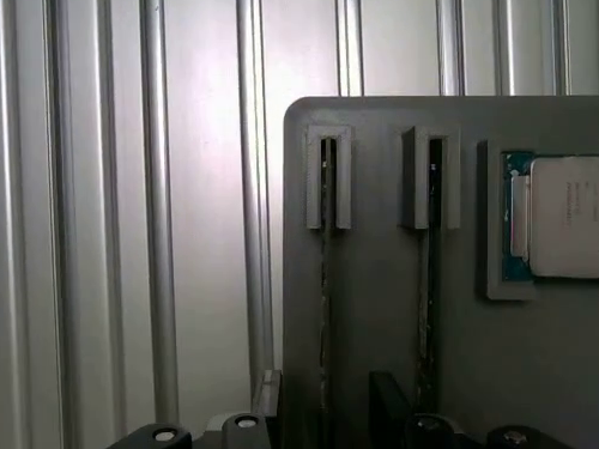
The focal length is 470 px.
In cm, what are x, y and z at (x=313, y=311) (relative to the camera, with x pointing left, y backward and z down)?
(-0.5, -18.1, 3.3)

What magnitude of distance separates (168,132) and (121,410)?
0.116 m

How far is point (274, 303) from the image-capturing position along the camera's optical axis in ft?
0.624

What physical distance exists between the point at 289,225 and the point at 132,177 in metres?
0.068

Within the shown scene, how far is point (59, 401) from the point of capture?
193 millimetres

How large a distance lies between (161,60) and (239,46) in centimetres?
3.3

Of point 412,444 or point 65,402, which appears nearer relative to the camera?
point 412,444

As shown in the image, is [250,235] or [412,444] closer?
[412,444]

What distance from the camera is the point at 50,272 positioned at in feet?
0.632

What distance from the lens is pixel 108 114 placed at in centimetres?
19.1

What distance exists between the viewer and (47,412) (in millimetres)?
195

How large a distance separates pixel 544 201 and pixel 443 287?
4.7 centimetres

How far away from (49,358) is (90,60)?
0.408 ft

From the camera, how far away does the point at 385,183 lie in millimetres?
179

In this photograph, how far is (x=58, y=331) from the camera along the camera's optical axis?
19.3 centimetres

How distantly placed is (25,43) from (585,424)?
0.878 ft

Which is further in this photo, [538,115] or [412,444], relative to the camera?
[538,115]

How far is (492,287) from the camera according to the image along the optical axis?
6.71 inches

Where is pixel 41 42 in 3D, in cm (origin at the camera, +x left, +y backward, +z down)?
(10.7, -18.9, -7.5)

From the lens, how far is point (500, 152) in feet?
0.551

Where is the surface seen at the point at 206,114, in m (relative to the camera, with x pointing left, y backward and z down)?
(0.037, -0.189, -0.045)
